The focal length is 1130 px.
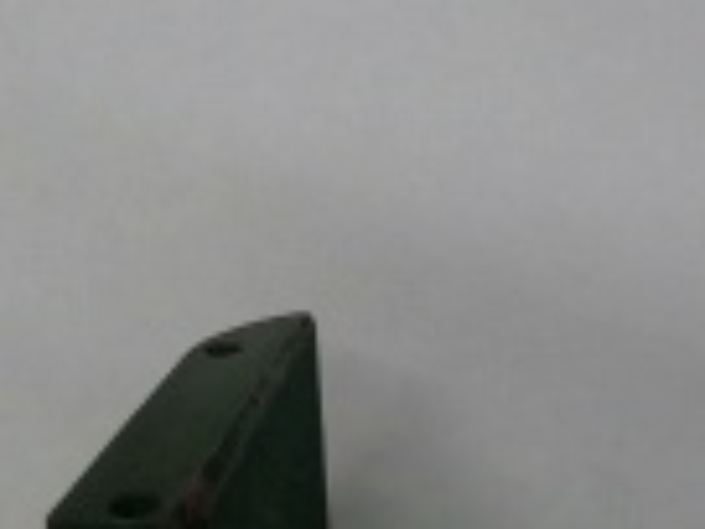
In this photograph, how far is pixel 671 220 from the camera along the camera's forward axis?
12.1 centimetres

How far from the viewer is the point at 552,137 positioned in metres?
0.129

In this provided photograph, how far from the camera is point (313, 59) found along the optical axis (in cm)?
14.0

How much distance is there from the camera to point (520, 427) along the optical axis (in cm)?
10.9

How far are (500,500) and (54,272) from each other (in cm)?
5.4

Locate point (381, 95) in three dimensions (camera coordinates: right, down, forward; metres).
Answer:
(0.004, -0.020, 0.136)

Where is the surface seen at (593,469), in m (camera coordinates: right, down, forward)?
(0.023, 0.020, 0.106)

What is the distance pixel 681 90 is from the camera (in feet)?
0.430

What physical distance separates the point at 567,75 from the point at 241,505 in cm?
7.9

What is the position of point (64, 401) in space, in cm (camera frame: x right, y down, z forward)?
(-2.8, 1.4, 11.7)

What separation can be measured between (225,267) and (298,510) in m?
0.043

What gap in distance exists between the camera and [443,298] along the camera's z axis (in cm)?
11.9

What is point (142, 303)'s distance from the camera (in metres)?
0.123

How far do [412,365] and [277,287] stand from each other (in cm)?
1.7

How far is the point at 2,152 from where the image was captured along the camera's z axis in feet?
0.449

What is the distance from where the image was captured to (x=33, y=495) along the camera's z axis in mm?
112

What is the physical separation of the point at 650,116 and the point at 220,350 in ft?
0.212
